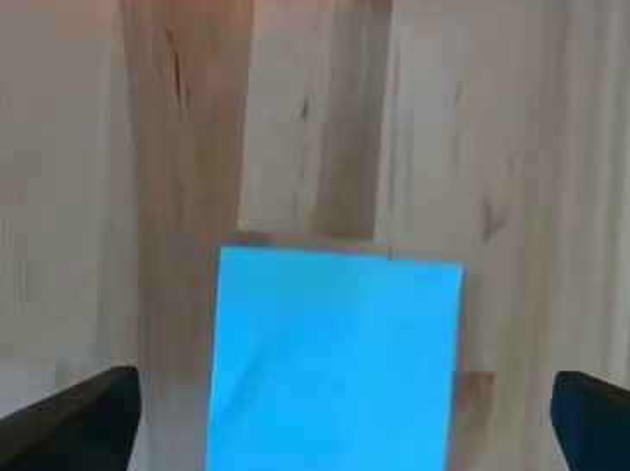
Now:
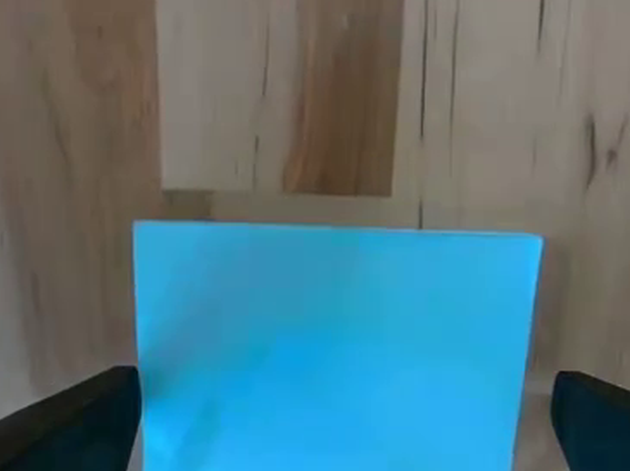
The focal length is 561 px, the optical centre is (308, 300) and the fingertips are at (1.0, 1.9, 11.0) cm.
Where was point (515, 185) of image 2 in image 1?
[444, 237]
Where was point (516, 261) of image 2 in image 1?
[447, 281]
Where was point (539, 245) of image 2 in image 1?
[461, 271]
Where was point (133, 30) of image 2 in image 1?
[231, 135]
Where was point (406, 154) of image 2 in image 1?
[382, 215]
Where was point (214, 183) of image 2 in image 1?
[269, 228]
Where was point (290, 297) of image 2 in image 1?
[314, 293]
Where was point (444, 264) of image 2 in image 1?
[403, 277]
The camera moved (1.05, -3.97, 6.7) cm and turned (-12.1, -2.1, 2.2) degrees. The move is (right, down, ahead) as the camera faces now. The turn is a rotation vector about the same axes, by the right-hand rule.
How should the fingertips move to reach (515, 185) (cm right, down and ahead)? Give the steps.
Same point in image 1: (444, 237)
Lens distortion: small
Without the rotation = (444, 237) rotated by (12.1, 2.1, -2.2) degrees = (468, 105)
Shift in y = 105 − 185 = -80 px
Pixels from centre = 105 − 300 = -195 px
Depth = (focal length × move down − pixels from centre × move ahead) ÷ shift = (561 × (-3.97) − (-195) × 6.7) ÷ (-80) = (-2227.17 − (-1306.5)) ÷ (-80) = -920.67 ÷ (-80) = 11.5 cm
Right of the camera = (x − centre x) × depth ÷ focal length = (515 − 308) × 11.5 ÷ 561 = 4.2 cm
Down from the camera = (y − centre y) × depth ÷ focal length = (185 − 300) × 11.5 ÷ 561 = -2.4 cm
Offset = (right, down, depth) − fingertips = (4.2, -2.4, 11.5) − (1.0, 1.9, 11.0) = (3.2, -4.3, 0.5) cm
Between the fingers? no
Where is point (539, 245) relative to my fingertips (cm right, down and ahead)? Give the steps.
Same point in image 1: (461, 271)
Lens distortion: small
Without the rotation = (461, 271) rotated by (12.1, 2.1, -2.2) degrees = (486, 141)
Shift in y = 141 − 245 = -104 px
Pixels from centre = 141 − 300 = -159 px
Depth = (focal length × move down − pixels from centre × move ahead) ÷ shift = (561 × (-3.97) − (-159) × 6.7) ÷ (-104) = (-2227.17 − (-1065.3)) ÷ (-104) = -1161.87 ÷ (-104) = 11.2 cm
Right of the camera = (x − centre x) × depth ÷ focal length = (539 − 308) × 11.2 ÷ 561 = 4.6 cm
Down from the camera = (y − centre y) × depth ÷ focal length = (245 − 300) × 11.2 ÷ 561 = -1.1 cm
Offset = (right, down, depth) − fingertips = (4.6, -1.1, 11.2) − (1.0, 1.9, 11.0) = (3.6, -3.0, 0.2) cm
Between the fingers? no
